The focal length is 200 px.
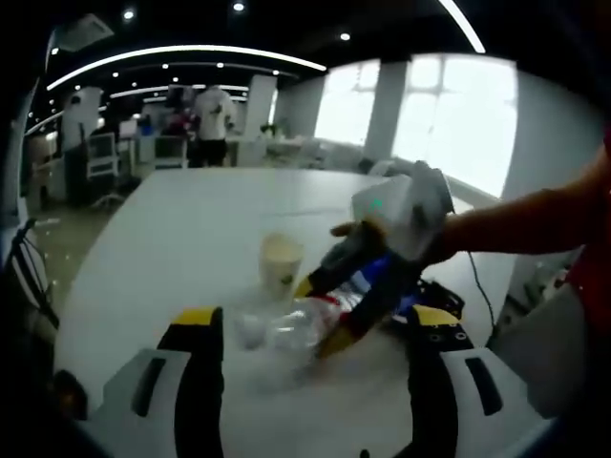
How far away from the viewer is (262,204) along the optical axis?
60.8 centimetres

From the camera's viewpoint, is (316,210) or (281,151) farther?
(281,151)

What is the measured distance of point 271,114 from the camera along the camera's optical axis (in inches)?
212.81

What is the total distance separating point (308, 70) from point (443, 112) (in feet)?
13.545

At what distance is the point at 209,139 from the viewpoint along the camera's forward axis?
2.175 m

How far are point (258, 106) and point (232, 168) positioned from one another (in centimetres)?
501.1

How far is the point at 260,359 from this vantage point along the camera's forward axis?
19.1cm

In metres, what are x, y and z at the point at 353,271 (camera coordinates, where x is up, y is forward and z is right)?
(-0.053, 0.218, 0.044)

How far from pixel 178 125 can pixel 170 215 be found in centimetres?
201.1

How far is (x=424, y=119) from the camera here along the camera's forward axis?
7.363ft

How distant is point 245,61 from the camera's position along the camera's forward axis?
142.91 inches

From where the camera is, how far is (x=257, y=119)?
16.487 ft

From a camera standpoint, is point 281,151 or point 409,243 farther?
point 281,151

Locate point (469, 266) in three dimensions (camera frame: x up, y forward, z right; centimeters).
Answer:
(-12.8, 46.4, 46.3)

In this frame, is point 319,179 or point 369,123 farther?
point 369,123

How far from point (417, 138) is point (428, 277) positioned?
2688mm

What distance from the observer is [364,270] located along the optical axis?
308mm

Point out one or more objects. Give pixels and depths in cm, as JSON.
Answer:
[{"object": "bottle", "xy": [305, 324], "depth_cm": 16.5}, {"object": "white counter", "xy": [181, 239], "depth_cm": 36.8}]
